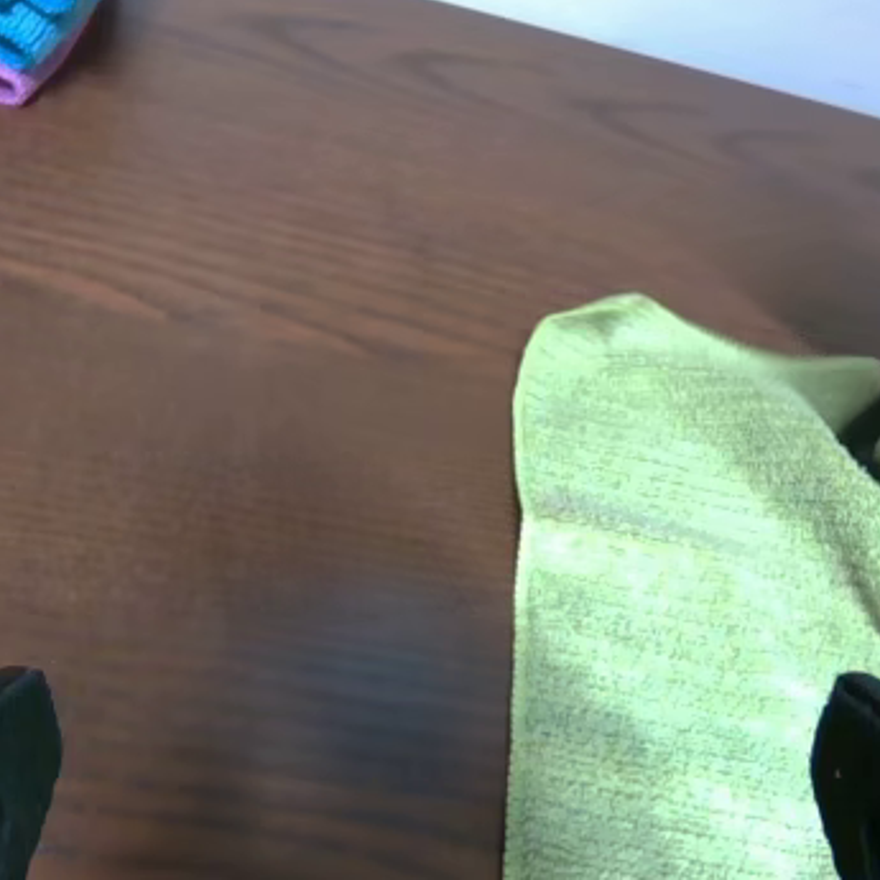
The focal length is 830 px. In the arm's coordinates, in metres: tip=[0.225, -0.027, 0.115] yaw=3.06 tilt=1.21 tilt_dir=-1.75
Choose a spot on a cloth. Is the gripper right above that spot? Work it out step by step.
Cloth: at (738, 572)
Where the gripper would land: below the picture
Offset right in the picture ~ 0.146 m
Offset up in the picture ~ 0.119 m
Picture right, in the arm's axes = (cos(yaw), sin(yaw)) = (cos(3.06), sin(3.06)) = (-0.997, 0.082)
Picture up, in the arm's axes = (-sin(yaw), cos(yaw)) = (-0.082, -0.997)
Move = offset right * picture right + offset up * picture up = 0.146 * (-0.997, 0.082) + 0.119 * (-0.082, -0.997) = (-0.155, -0.107) m
Goal = tip + move = (0.225, -0.027) + (-0.155, -0.107) = (0.070, -0.134) m
Length of the move = sqrt((-0.155)**2 + (-0.107)**2) = 0.188 m
Lined up (within 0.02 m)? 0.188 >= 0.02, so no
